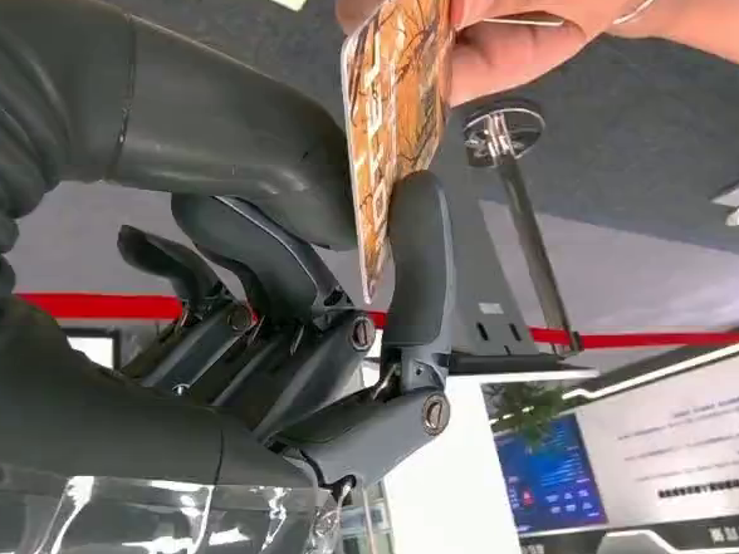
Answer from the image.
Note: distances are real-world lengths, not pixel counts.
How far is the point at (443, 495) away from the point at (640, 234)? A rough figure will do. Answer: approx. 1.9 metres
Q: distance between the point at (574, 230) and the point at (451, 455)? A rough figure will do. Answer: approx. 1.5 metres
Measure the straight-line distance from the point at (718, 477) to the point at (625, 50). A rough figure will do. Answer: approx. 5.9 metres
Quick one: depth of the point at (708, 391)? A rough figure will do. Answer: approx. 6.1 metres
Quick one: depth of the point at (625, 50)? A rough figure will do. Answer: approx. 1.8 metres
